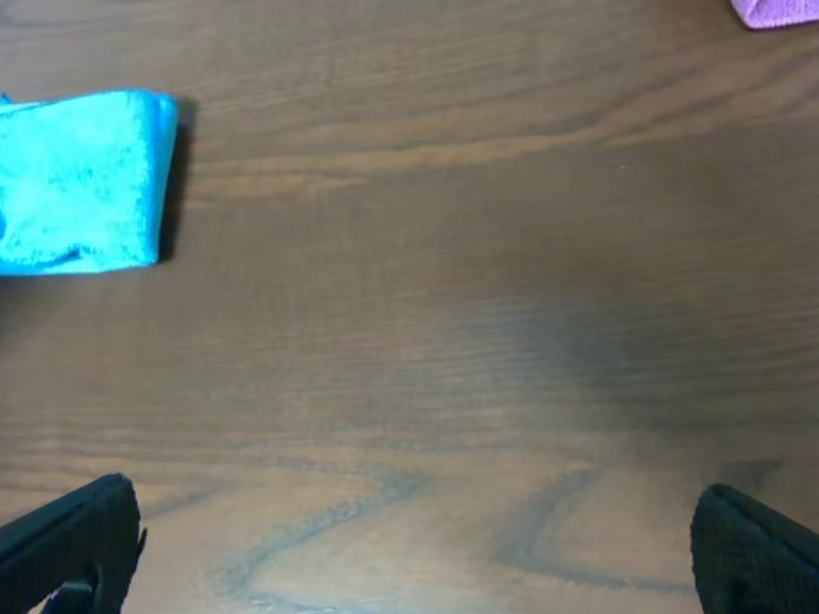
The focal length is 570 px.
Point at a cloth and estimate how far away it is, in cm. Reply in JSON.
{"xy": [52, 205], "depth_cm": 36.3}
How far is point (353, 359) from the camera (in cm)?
31.1
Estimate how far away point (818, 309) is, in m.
0.269
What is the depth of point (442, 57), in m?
0.378
